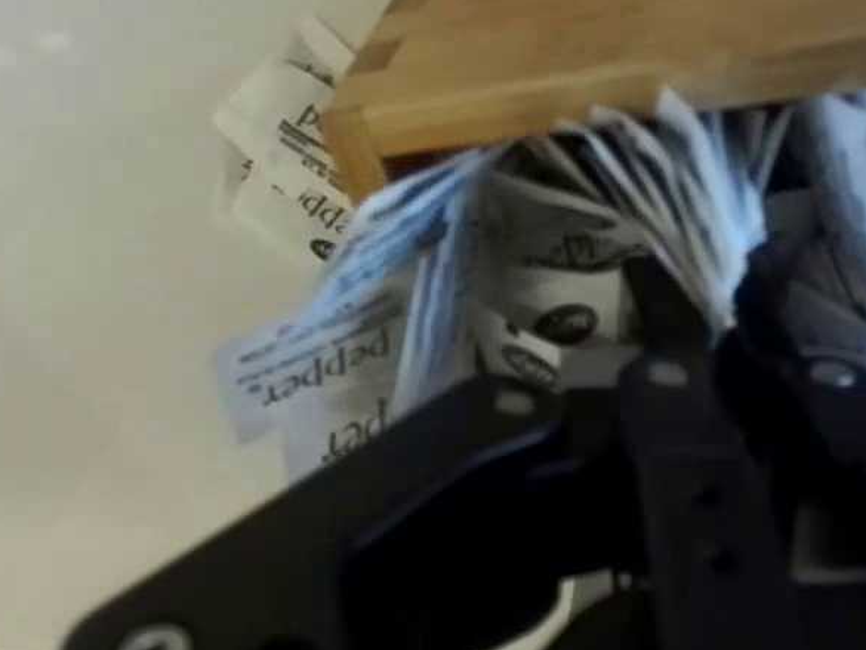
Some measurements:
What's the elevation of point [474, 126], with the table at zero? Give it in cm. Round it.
6 cm
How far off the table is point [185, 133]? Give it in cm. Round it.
0 cm
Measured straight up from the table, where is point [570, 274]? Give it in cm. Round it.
6 cm
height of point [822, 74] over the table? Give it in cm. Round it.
6 cm
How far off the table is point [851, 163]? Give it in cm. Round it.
6 cm
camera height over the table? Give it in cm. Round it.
19 cm
